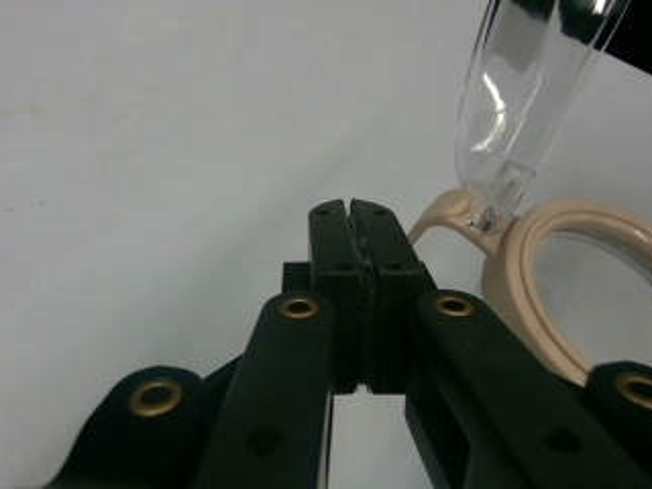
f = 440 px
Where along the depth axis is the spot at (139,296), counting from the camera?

About 8.1 in

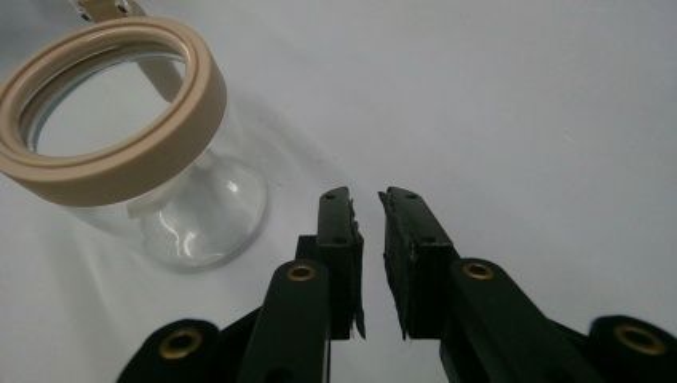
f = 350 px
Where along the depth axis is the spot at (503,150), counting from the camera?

About 8.1 in

